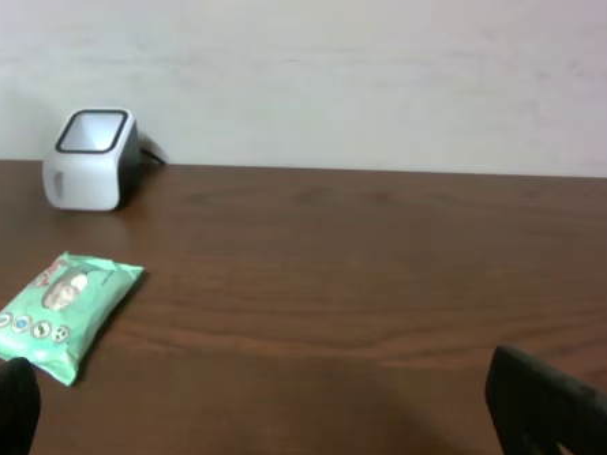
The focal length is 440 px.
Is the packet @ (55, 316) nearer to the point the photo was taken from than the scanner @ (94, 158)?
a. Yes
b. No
a. Yes
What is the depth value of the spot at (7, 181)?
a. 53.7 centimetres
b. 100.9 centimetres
a. 53.7 centimetres
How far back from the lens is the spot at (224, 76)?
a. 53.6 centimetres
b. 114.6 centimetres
a. 53.6 centimetres
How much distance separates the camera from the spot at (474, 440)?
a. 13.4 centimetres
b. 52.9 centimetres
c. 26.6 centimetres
c. 26.6 centimetres
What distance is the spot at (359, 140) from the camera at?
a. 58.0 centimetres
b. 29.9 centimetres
a. 58.0 centimetres
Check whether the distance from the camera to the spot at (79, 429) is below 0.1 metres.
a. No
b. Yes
a. No
